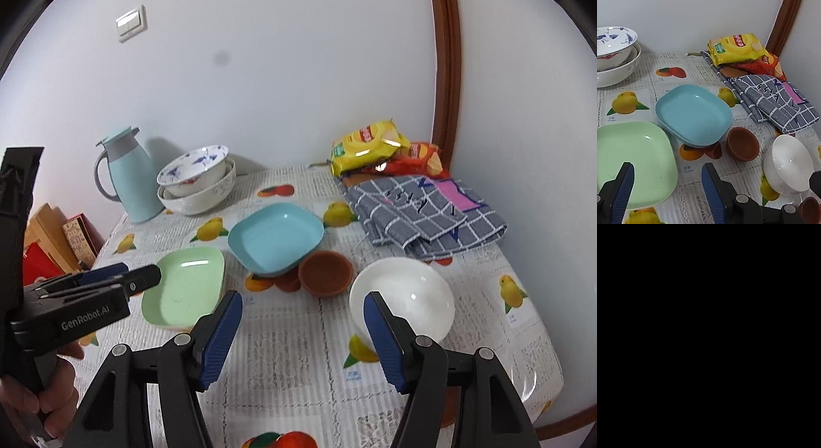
1. the depth at the square pale-green plastic plate at (638, 145)? No need to be exact. Tell me briefly.
Roughly 26 cm.
2. Are the camera and the patterned bowls at (602, 56) less than 60 cm apart? (Y/N)
Y.
3. i need the depth for pixel (618, 205)
No need to be exact. Tell me briefly.
7 cm from the camera.
